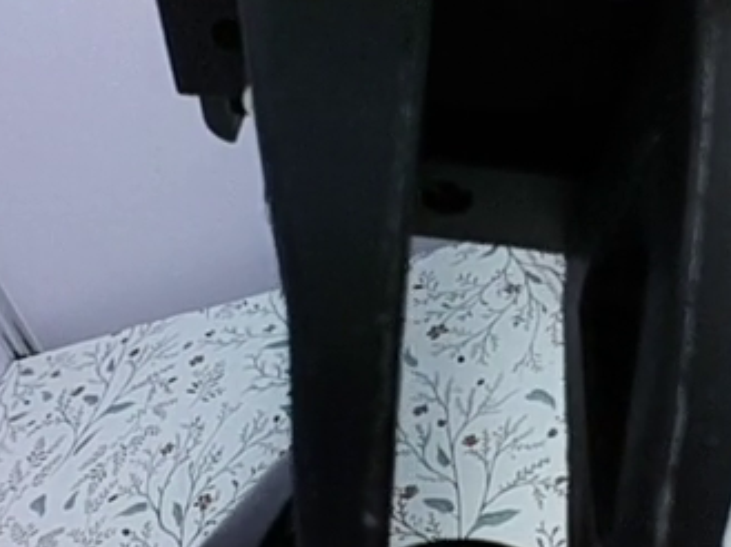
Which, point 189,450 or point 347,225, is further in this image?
point 189,450

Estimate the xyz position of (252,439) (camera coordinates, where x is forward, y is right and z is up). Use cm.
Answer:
(59.0, -9.1, -13.0)

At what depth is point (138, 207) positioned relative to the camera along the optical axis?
0.838 meters

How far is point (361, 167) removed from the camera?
0.061 metres

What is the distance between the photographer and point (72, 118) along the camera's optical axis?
79.3 centimetres

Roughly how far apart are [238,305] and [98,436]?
0.209 metres

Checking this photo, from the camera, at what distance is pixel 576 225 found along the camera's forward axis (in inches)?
4.31

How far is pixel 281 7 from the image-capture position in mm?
63

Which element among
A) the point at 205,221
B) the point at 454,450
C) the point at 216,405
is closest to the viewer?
the point at 454,450

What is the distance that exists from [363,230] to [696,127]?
0.029 meters

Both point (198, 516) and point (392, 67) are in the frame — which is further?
point (198, 516)

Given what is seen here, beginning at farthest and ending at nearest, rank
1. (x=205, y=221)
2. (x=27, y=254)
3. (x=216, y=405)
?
(x=27, y=254)
(x=205, y=221)
(x=216, y=405)

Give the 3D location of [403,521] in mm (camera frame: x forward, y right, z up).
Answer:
(461, 22, -156)

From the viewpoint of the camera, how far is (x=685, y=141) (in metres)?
0.060

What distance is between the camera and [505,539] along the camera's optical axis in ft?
1.374

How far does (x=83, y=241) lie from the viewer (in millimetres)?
871

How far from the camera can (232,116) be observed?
0.122 meters

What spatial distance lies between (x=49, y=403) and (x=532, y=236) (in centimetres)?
75.8

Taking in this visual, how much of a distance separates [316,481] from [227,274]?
82.6 centimetres

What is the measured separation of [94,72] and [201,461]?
433mm

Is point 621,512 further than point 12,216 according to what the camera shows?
No

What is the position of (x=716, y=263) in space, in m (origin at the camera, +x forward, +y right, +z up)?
(0.058, 0.029, 0.001)

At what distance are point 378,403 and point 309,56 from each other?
0.029 meters
